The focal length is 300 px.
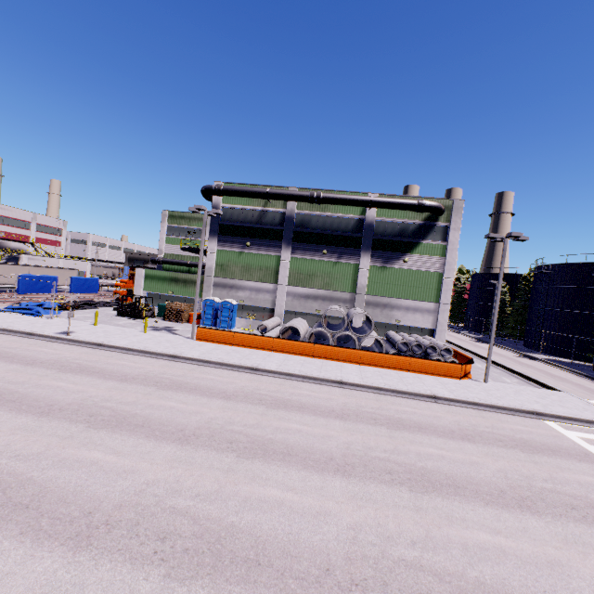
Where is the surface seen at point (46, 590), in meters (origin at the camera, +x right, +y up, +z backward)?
(-3.96, -4.66, -4.71)

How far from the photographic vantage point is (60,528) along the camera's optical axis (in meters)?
5.82

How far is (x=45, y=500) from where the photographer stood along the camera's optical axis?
21.1ft

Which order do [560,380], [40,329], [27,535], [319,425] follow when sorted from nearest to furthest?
[27,535] < [319,425] < [40,329] < [560,380]

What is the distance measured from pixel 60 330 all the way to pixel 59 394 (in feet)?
38.3

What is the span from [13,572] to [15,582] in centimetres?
23

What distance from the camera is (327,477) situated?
8.37 metres

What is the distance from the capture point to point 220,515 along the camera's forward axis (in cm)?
659

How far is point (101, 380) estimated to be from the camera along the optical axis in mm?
13352

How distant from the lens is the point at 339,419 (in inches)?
480

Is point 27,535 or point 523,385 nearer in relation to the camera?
point 27,535

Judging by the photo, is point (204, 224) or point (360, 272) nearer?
point (204, 224)

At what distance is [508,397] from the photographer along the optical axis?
17203 millimetres

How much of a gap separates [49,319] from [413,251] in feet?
106

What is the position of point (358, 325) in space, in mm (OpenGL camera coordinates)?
(6169, -2830, -29688)

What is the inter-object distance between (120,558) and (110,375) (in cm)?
1050

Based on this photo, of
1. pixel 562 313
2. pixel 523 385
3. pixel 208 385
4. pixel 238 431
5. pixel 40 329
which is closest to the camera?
pixel 238 431

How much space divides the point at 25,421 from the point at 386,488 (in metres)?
11.2

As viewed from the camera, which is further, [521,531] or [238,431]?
[238,431]

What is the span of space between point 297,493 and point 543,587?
5.15m

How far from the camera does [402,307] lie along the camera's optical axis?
29.3 m

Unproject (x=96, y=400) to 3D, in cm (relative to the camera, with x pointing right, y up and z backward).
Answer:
(-768, -397, -1141)

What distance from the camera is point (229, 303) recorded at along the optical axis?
29547mm
